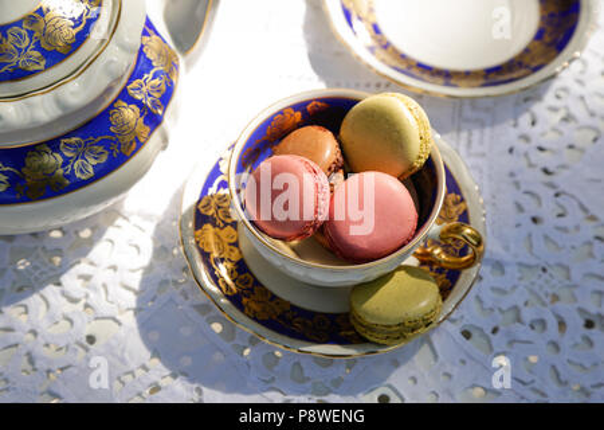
Can I get the width of the green macaron located at column 387, row 135 in m? A rough figure will do. Answer in a sentence. The physical width of the green macaron located at column 387, row 135 comes out to 0.04 metres.
Set the gripper width for the pink macaron located at column 369, row 218: how wide is it in m? A rough figure will do. Answer in a sentence. The pink macaron located at column 369, row 218 is roughly 0.04 metres across.
Report the point-to-point distance between the pink macaron located at column 369, row 218 and the green macaron located at column 387, row 135. Report lengths in m. A rough figure will do. Answer in a sentence. The Euclidean distance from the pink macaron located at column 369, row 218 to the green macaron located at column 387, row 135 measures 0.04 metres.
